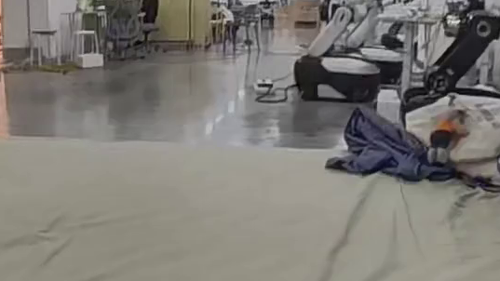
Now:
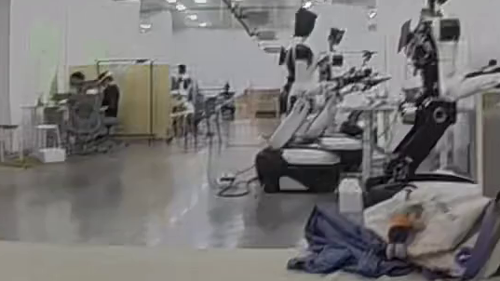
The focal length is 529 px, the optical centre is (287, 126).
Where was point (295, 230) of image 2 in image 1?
[334, 133]
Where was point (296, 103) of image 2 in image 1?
[337, 12]
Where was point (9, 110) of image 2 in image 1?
[47, 17]
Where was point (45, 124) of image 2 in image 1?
[83, 30]
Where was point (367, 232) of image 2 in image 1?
[408, 135]
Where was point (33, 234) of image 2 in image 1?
[69, 133]
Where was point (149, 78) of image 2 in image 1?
out of view
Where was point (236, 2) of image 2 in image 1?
out of view
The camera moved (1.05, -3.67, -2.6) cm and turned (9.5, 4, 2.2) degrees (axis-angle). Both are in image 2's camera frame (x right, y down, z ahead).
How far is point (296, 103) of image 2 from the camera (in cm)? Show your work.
Same point in image 1: (337, 12)
Lens distortion: small
Without the rotation = (337, 12) rotated by (-9.5, -4, -2.2) degrees = (297, 101)
Shift in y = 101 − 103 = -2 px, too small to triangulate
Depth by eye ≈ 458.2 cm
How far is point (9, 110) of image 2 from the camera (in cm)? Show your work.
Same point in image 1: (47, 17)
Lens distortion: too large to triangulate
Depth by eye ≈ 664.2 cm
